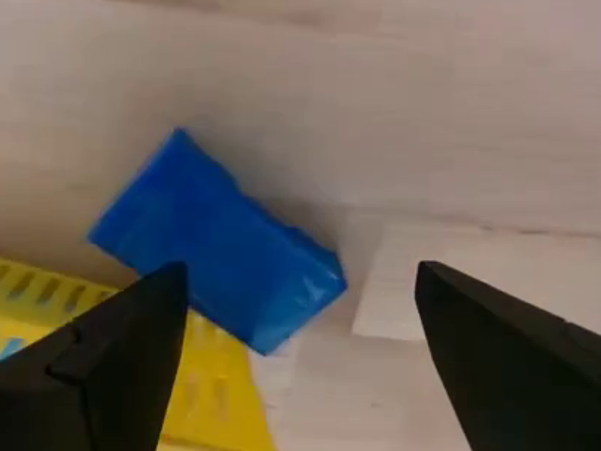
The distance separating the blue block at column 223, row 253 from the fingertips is 2 centimetres.
